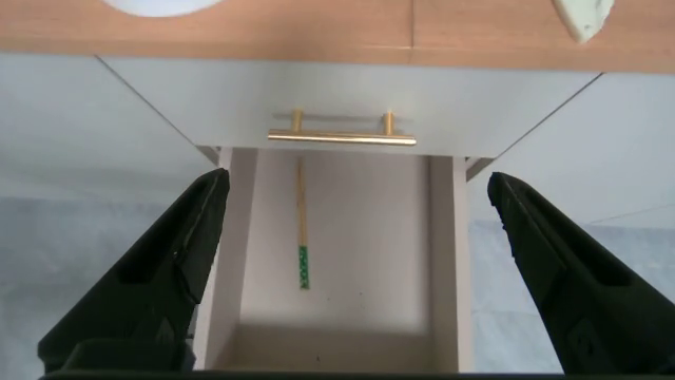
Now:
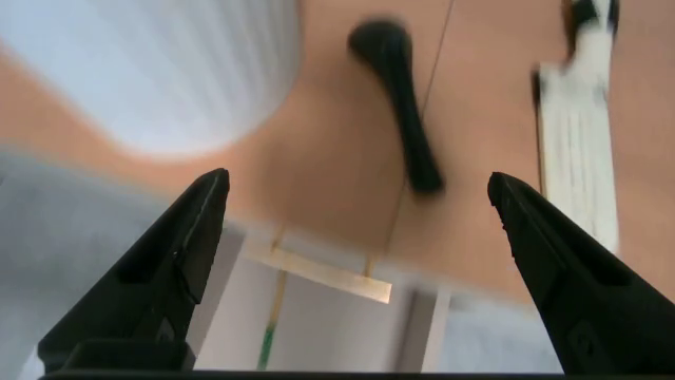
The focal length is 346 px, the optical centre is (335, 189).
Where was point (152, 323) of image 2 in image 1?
on the gripper
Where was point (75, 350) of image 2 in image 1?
on the gripper
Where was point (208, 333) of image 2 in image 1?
[247, 263]
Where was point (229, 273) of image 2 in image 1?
[251, 206]
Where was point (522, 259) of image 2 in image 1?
on the gripper
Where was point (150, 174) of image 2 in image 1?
[172, 27]
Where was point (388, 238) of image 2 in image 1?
[411, 28]
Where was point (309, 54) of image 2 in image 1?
out of view
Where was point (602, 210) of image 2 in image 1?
out of view
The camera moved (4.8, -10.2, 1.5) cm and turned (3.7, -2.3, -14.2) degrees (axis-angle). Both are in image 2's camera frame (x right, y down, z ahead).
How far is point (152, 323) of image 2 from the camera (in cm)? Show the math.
Match in image 1: it moves with the camera, so can't triangulate
Estimated depth ≈ 7.1 cm
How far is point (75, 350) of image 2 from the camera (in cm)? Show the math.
Match in image 1: it moves with the camera, so can't triangulate
Estimated depth ≈ 5.8 cm
